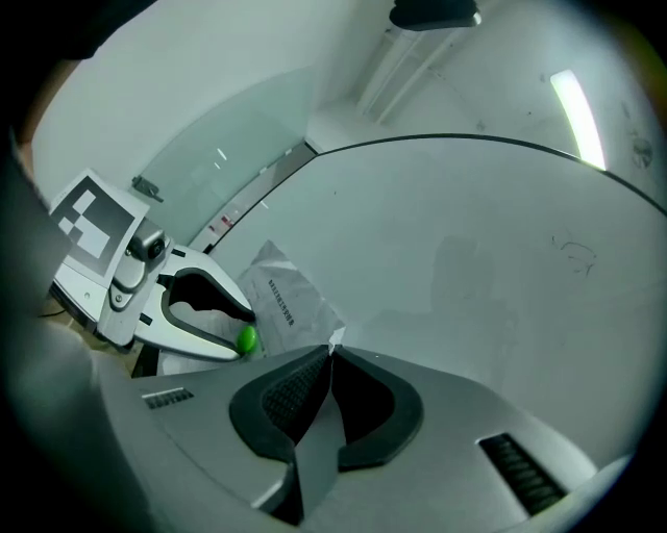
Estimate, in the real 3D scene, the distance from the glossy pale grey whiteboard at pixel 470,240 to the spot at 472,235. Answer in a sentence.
The 3D distance between the glossy pale grey whiteboard at pixel 470,240 and the spot at 472,235 comes to 0.7 centimeters.
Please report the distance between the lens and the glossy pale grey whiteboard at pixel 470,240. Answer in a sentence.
The camera's distance to the glossy pale grey whiteboard at pixel 470,240 comes out to 10.3 centimeters.
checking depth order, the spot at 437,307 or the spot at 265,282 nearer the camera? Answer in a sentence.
In the depth comparison of the spot at 437,307 and the spot at 265,282, the closer one is the spot at 437,307.
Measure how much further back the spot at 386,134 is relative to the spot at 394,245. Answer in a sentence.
The range offset of the spot at 386,134 beyond the spot at 394,245 is 162.0 centimeters.
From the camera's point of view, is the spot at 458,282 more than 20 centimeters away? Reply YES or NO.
NO
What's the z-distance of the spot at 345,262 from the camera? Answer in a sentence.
Looking through the camera, the spot at 345,262 is about 15.3 centimeters away.
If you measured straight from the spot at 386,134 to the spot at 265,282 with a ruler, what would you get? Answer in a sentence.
The distance from the spot at 386,134 to the spot at 265,282 is 254.3 centimeters.
